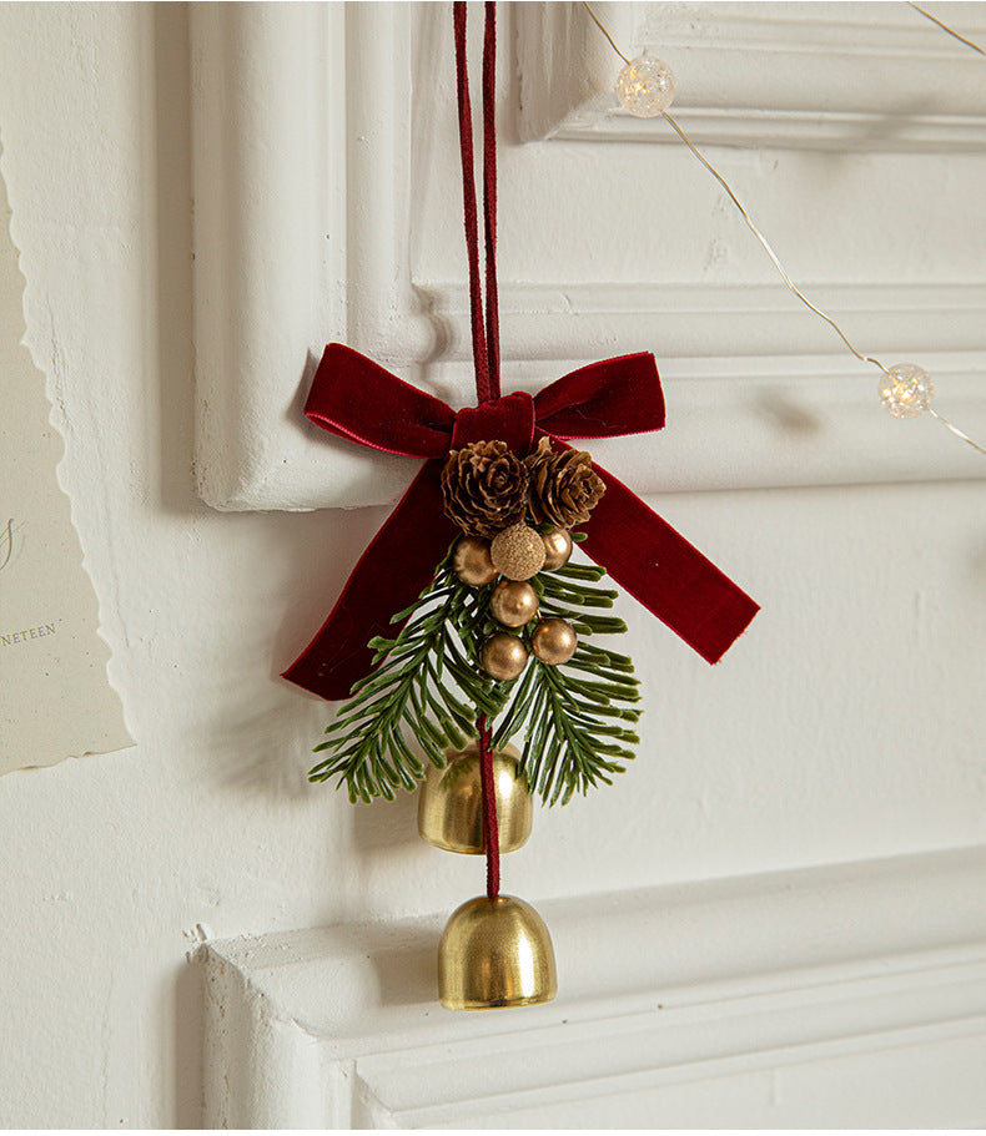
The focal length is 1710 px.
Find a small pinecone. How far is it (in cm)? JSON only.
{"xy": [484, 488], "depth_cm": 44.3}
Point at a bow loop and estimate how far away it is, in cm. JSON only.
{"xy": [376, 407], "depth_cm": 45.4}
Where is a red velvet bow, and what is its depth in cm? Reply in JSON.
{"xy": [429, 530], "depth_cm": 46.2}
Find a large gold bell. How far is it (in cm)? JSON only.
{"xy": [496, 957], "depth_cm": 46.2}
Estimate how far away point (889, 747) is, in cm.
53.9
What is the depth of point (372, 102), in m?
0.46
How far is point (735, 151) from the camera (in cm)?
49.9
